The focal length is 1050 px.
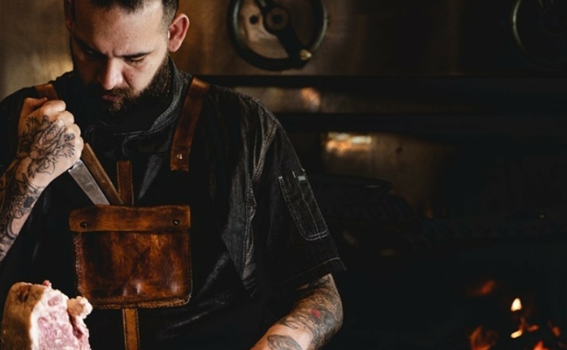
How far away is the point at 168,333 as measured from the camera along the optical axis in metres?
2.26

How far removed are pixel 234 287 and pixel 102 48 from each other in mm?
598

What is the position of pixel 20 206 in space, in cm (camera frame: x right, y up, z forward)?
(-54, -6, 213)

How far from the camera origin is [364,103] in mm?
3542

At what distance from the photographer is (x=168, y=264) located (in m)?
2.27

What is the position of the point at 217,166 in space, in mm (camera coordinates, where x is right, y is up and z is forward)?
(-148, 18, 2348)

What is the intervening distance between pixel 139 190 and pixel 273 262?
1.13 ft

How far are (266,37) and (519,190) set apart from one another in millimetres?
1013

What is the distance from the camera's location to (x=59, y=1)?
3691 millimetres

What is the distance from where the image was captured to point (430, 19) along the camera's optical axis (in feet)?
11.1

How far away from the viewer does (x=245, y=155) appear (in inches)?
93.5

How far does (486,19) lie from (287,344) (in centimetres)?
163

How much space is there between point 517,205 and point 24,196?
1.96 meters

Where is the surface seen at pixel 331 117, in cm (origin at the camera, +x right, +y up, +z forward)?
(16, 20, 353)

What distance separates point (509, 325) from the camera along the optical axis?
3.54 meters

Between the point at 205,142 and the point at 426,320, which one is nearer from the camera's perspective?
the point at 205,142

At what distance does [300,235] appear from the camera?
2354 millimetres

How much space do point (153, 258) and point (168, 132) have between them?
0.29m

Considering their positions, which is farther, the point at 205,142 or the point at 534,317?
the point at 534,317

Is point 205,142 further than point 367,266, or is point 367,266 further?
point 367,266

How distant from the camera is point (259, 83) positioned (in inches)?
138
